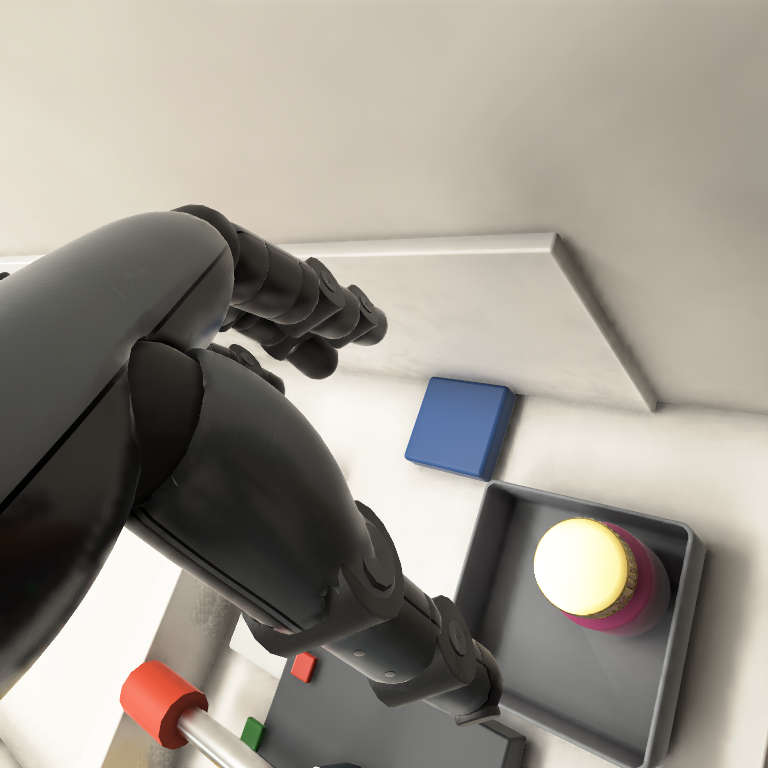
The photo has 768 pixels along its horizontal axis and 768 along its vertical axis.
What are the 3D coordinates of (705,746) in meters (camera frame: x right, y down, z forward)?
(0.188, 0.212, 0.352)

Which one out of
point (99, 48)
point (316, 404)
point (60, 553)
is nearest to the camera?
point (60, 553)

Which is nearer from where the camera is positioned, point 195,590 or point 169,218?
point 169,218

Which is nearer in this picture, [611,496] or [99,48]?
[99,48]

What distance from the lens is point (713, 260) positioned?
26.1 centimetres

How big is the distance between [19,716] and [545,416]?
2.188ft

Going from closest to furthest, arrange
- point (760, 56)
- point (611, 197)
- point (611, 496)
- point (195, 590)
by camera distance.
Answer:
point (760, 56) < point (611, 197) < point (611, 496) < point (195, 590)

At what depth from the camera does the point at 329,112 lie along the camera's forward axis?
0.254 meters

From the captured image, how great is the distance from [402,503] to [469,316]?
21.4cm

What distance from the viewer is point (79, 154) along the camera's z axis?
14.88 inches

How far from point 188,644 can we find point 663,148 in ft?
1.811

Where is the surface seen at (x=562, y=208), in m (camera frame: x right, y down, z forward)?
(0.078, -0.077, 0.262)

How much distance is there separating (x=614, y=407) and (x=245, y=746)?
1.209 ft

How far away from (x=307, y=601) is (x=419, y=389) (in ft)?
1.569

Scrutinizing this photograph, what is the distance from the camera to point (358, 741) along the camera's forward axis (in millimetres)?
440

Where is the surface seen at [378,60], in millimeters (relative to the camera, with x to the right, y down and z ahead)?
(-2, -117, 217)

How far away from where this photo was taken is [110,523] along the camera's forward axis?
2.78 inches

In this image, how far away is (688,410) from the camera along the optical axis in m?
0.429

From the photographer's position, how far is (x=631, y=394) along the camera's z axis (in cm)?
42.0

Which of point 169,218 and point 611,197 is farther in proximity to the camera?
point 611,197

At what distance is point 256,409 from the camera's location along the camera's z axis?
0.090m

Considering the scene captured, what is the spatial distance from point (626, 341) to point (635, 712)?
0.231 m

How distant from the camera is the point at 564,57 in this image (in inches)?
7.43
